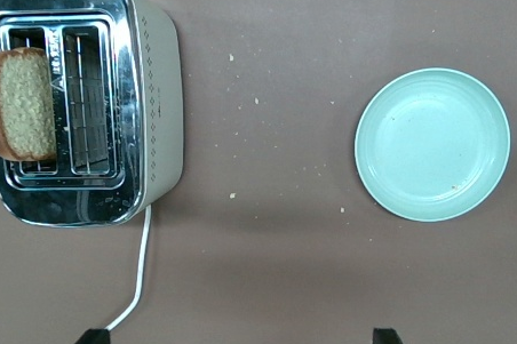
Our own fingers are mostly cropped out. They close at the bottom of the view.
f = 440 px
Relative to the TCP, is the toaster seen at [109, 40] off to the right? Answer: No.
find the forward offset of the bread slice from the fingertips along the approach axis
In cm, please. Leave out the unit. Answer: 23.9
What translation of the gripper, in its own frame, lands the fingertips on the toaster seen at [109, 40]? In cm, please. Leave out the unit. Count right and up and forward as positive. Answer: [-13.9, 16.0, 25.6]
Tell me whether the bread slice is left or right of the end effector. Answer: left
